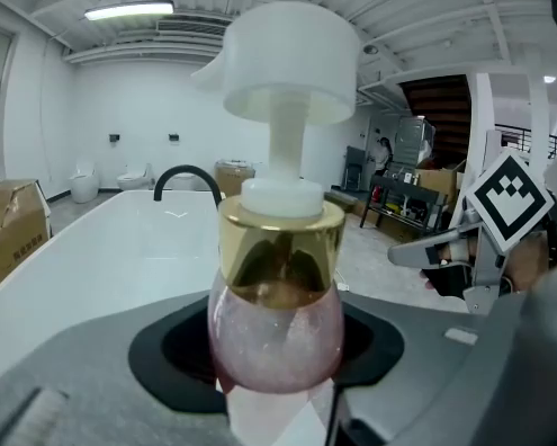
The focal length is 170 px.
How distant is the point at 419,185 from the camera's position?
2154 millimetres

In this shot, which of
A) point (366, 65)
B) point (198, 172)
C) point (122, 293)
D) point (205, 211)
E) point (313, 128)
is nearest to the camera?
point (198, 172)

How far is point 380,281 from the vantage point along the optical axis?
144.0 centimetres

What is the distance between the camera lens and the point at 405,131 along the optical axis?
239.5cm

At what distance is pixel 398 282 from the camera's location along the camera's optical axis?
1438mm

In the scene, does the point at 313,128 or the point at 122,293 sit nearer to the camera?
the point at 122,293

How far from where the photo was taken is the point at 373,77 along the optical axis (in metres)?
2.521

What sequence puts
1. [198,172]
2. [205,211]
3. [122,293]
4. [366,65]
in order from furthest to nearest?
1. [366,65]
2. [205,211]
3. [122,293]
4. [198,172]

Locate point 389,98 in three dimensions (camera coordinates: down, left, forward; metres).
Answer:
(-2.818, -2.656, 2.993)

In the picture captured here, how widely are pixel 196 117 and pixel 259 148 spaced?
1354 mm

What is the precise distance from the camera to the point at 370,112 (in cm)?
389.8

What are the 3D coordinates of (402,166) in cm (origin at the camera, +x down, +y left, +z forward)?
(-96.0, -220.7, 257.0)

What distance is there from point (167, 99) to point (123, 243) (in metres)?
2.928

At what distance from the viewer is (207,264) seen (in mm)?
1156

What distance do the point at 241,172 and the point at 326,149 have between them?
2.423 metres

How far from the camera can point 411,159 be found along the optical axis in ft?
7.885

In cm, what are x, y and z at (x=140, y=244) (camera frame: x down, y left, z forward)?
(17.3, 96.2, 98.5)

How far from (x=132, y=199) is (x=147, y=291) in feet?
2.009

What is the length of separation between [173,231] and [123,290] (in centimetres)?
53.7

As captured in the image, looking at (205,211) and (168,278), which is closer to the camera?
(168,278)

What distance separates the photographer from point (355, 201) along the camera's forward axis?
344.6cm

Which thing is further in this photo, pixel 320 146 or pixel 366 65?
pixel 320 146

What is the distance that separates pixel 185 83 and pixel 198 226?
2915mm
